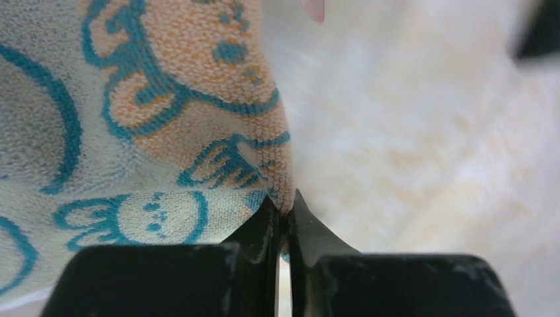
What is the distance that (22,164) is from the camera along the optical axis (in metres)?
0.11

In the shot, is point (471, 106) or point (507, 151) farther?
point (507, 151)

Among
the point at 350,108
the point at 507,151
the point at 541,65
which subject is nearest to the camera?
the point at 350,108

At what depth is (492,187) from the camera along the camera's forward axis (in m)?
0.23

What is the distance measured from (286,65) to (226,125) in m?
0.04

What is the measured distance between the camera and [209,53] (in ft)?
0.35

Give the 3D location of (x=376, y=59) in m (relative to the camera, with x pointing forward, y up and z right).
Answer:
(0.135, 0.047, 0.043)

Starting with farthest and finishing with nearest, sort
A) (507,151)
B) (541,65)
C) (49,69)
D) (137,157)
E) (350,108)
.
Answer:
(507,151) > (541,65) > (350,108) > (137,157) > (49,69)

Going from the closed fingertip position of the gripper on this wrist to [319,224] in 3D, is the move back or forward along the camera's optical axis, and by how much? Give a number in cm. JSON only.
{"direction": "back", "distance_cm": 4.8}

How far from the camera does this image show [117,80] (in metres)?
0.10

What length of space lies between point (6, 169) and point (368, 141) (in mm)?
162

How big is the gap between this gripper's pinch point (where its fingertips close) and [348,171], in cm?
4.4

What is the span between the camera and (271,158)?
0.12 meters

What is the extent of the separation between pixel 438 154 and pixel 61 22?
0.20m

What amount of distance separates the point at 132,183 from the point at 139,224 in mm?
26

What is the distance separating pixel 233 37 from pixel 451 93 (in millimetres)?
126

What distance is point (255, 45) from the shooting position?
112mm

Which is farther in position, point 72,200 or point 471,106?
point 471,106

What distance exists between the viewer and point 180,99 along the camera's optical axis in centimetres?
11.3

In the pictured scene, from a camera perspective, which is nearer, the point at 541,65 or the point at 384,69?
the point at 384,69

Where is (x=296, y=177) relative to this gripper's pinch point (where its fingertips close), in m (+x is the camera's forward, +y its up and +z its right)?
(0.011, 0.008, 0.007)

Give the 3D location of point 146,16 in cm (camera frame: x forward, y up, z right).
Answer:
(9.7, 4.9, -4.8)

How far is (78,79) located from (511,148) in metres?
0.26

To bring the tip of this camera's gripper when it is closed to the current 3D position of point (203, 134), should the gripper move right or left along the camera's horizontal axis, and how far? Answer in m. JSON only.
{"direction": "left", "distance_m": 0.035}

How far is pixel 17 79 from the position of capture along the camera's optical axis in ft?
0.32

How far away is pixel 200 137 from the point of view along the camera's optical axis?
12.4cm

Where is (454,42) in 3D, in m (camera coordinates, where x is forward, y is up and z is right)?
(0.143, 0.059, 0.086)
